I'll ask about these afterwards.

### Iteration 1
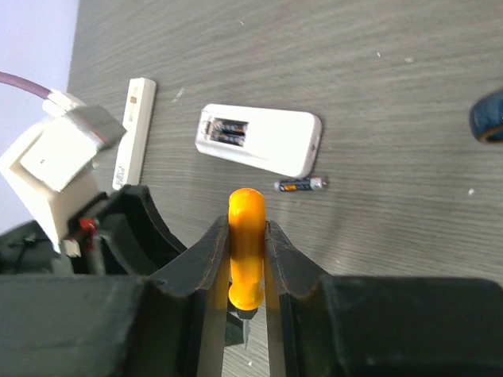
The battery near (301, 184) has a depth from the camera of 23 centimetres.

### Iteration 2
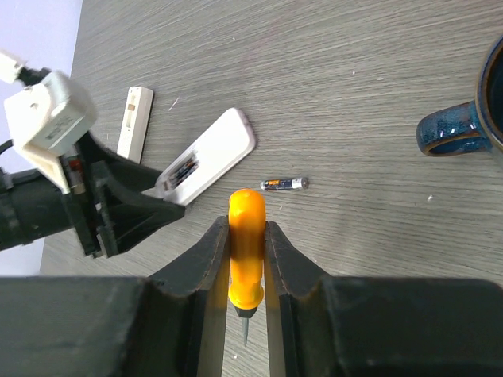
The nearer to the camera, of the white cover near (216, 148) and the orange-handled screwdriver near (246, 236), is the orange-handled screwdriver.

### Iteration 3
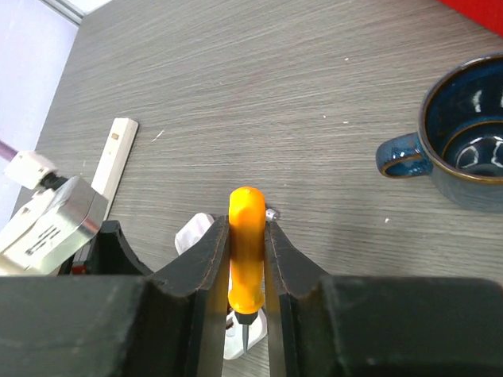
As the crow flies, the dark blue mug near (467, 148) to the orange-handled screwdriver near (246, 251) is 16 centimetres.
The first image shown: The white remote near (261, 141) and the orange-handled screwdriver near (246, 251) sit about 13 centimetres from each other.

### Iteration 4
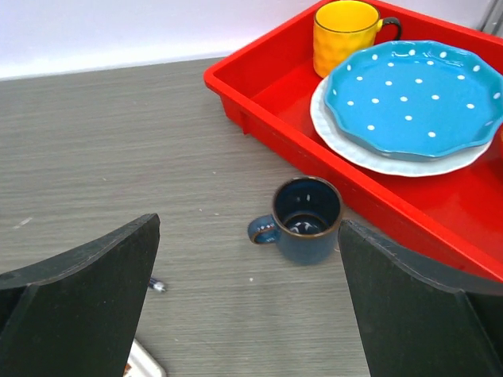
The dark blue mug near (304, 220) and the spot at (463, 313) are 28 centimetres apart.
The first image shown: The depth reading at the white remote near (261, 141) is 25 centimetres.
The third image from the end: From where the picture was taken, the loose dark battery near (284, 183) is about 25 centimetres away.
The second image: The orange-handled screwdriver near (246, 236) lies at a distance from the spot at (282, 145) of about 15 centimetres.
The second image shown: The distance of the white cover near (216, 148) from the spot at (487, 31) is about 22 centimetres.
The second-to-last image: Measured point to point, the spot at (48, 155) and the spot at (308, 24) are 55 centimetres apart.
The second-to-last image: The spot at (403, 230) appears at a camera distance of 22 centimetres.
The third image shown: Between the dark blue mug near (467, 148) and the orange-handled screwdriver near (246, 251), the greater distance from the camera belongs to the dark blue mug.
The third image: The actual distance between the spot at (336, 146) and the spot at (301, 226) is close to 7 centimetres.
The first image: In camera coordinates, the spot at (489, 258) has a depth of 16 centimetres.
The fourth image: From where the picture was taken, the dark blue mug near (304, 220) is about 34 centimetres away.
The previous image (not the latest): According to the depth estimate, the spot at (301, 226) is 26 centimetres from the camera.
